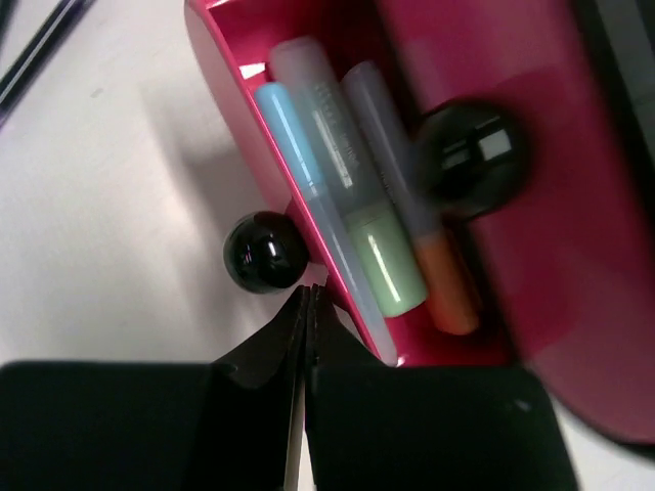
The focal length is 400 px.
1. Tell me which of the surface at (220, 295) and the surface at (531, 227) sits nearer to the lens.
Out of the surface at (220, 295) and the surface at (531, 227), closest to the camera is the surface at (531, 227).
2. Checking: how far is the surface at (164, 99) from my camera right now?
The camera's distance to the surface at (164, 99) comes out to 22.1 cm.
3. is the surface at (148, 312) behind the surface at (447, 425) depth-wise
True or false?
true
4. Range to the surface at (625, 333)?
The camera is separated from the surface at (625, 333) by 10.0 cm.
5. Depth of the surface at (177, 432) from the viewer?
The surface at (177, 432) sits 3.1 cm from the camera.
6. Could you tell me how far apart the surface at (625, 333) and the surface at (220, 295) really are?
The real-world distance between the surface at (625, 333) and the surface at (220, 295) is approximately 18.6 cm.
